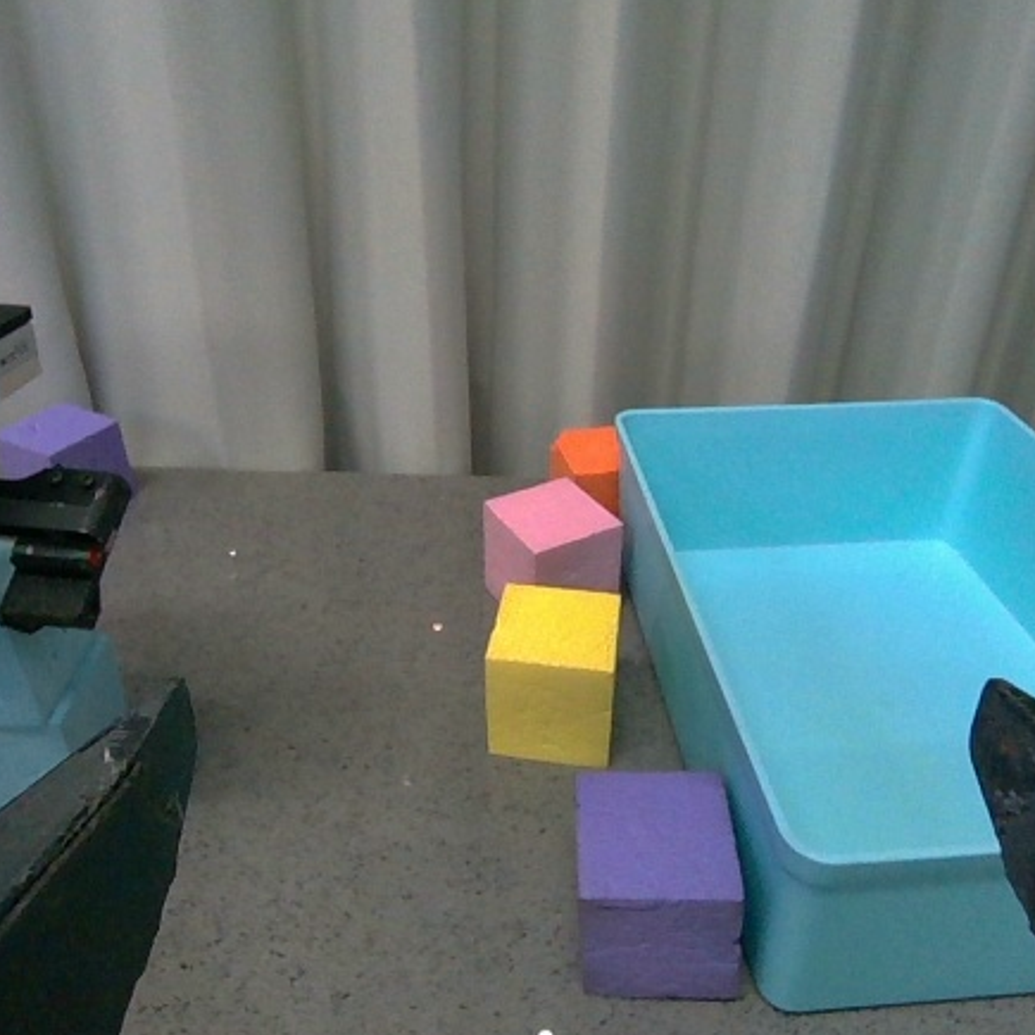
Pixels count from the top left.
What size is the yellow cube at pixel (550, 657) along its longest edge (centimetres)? That's around 8.2 centimetres.
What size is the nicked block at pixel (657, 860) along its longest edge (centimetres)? That's around 8.0 centimetres.
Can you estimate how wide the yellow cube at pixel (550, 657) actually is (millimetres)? 58 millimetres, roughly.
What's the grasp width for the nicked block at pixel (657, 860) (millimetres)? Best guess: 56 millimetres.
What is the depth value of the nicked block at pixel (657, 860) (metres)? Approximately 0.338 metres.
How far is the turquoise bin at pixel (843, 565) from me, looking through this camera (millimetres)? It's roughly 594 millimetres from the lens.
